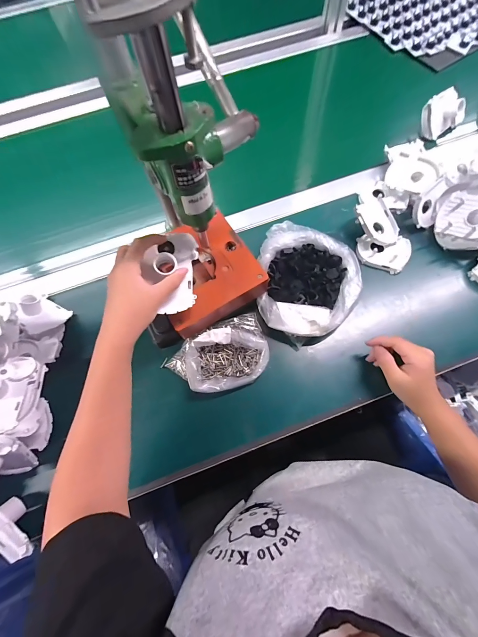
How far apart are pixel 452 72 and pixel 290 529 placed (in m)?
0.909

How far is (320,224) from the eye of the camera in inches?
20.86

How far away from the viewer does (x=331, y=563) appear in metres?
0.222

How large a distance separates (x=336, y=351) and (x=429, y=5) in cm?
88.6

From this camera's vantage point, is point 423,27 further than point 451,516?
Yes

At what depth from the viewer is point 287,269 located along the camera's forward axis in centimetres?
45.1

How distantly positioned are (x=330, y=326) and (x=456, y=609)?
0.296m

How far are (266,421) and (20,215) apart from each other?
1.198m

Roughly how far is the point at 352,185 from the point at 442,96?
22.5 cm

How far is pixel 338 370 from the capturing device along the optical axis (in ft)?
1.403

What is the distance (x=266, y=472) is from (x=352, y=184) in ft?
1.933

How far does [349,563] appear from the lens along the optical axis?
215mm

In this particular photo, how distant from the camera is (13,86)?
95.3cm

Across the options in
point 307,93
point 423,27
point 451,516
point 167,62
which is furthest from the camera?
point 307,93

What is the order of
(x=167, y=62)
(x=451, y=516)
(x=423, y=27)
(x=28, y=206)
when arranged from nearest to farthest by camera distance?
1. (x=167, y=62)
2. (x=451, y=516)
3. (x=423, y=27)
4. (x=28, y=206)

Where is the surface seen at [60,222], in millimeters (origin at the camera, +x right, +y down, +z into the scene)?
(-721, -389, 1144)

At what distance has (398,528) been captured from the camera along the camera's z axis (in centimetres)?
22.6

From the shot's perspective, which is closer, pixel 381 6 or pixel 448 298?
pixel 448 298

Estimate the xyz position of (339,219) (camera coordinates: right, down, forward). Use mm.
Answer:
(187, -184, 515)

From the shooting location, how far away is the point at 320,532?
0.809 ft

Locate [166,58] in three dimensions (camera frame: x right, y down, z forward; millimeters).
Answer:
(-47, -171, 187)

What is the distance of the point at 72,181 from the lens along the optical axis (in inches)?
43.85

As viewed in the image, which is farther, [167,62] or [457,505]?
[457,505]
